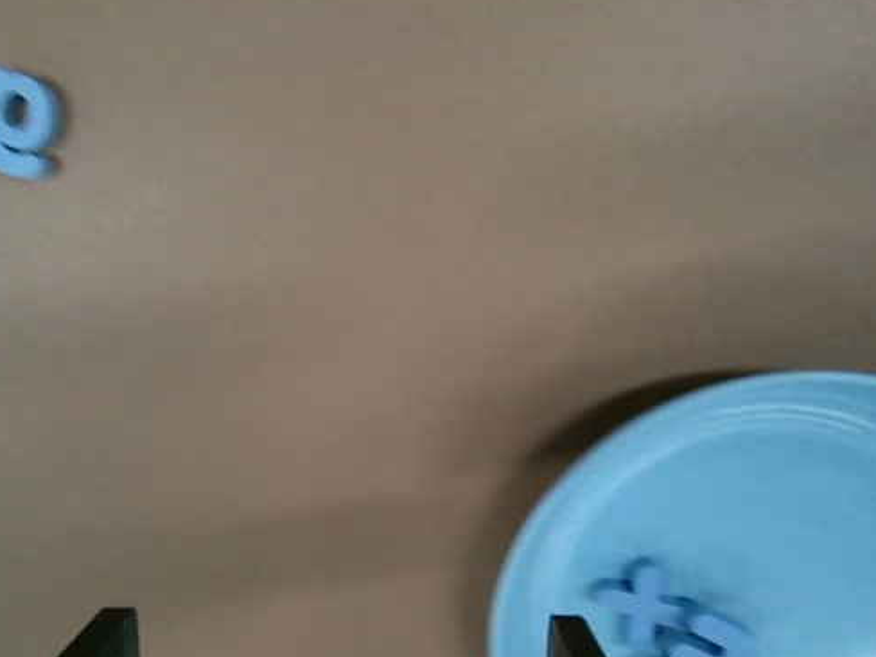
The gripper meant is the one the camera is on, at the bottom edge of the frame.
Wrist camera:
From where this photo was taken, how far away is the small blue foam letter at <20, 112>? Measure in inches. Number only. 9.3
What's the planar correction from the current tool axis to the blue plate at <790, 498>? Measure in inches. right 6.1, then up 0.5
How far ahead of your fingertips is the blue plate at <790, 498>, counting only the way the gripper faces? Measure in inches. Number only. 3.4
How much do I need to move up or down, in my own frame, to center the gripper on the small blue foam letter at <20, 112>? Measure in inches. up 5.9
